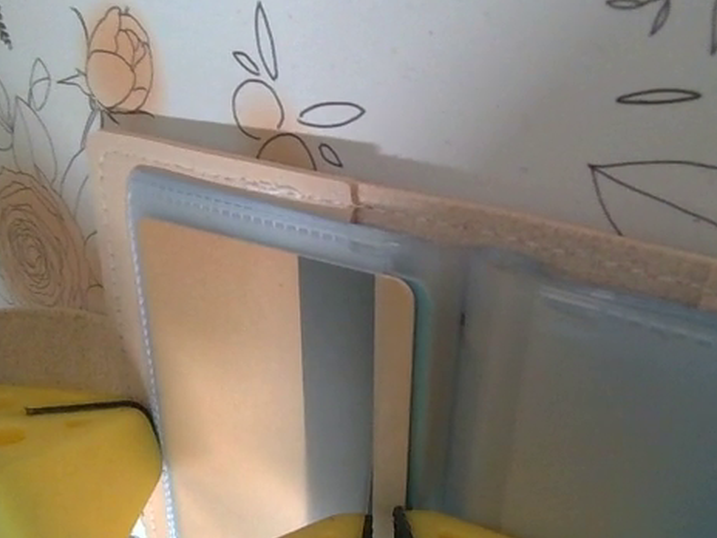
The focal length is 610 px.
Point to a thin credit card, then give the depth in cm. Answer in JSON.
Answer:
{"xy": [394, 387], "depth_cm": 8.3}

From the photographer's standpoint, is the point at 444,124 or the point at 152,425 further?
the point at 152,425

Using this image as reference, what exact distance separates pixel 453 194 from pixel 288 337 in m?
0.034

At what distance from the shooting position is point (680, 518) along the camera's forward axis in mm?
65

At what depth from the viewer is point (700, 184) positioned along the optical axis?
0.062 m

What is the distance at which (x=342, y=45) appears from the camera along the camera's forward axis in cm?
8.2

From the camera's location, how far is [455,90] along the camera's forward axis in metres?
0.075

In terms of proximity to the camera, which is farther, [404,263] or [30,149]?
[30,149]

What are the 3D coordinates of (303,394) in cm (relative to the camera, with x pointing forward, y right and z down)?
(9.5, -0.9, 2.0)

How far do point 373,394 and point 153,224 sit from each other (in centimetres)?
5.0

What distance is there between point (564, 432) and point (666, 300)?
2.0 centimetres

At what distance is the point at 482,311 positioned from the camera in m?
0.074

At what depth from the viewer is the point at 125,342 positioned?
12.7cm

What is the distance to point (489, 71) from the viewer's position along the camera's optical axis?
72mm

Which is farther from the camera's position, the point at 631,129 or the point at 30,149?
the point at 30,149

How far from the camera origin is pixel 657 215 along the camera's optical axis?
0.065 metres

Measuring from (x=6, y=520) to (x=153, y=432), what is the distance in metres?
0.037

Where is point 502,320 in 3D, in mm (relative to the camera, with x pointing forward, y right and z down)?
(72, 18, 6)
